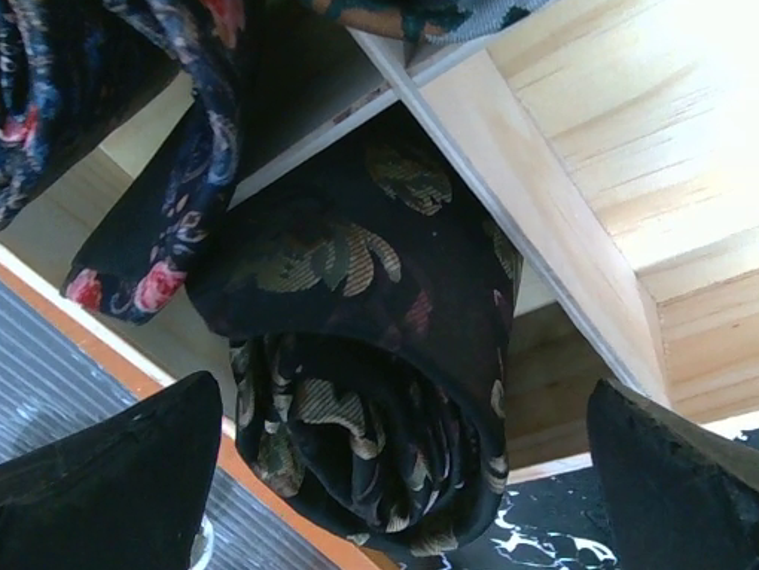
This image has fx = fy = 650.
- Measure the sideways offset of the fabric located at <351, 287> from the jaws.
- Left: 0.3 inches.
